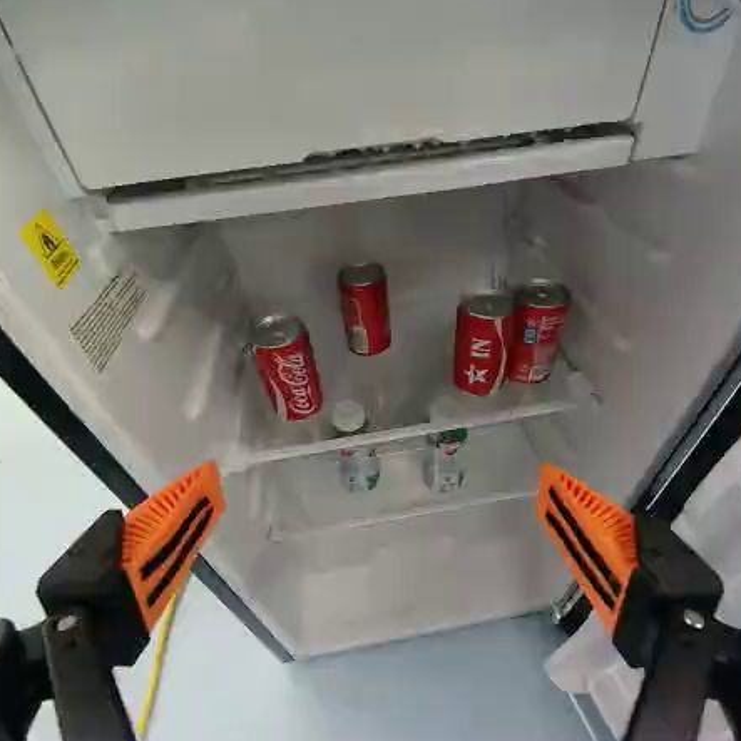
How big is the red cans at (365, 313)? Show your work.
Physical size ≈ 10.7 cm
Endpoints: (360, 265), (371, 355)
Size in the image = √((371 − 360)² + (355 − 265)²) = 91 px
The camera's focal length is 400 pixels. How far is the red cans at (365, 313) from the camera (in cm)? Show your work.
Distance from the camera = focal length × physical size ÷ size in the image = 400 × 10.7 ÷ 91 = 47.0 cm
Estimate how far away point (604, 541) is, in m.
0.128
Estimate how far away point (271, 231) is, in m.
0.527
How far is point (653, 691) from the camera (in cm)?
8.7
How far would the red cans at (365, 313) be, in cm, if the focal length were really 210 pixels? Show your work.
Distance from the camera = focal length × physical size ÷ size in the image = 210 × 10.7 ÷ 91 = 24.7 cm
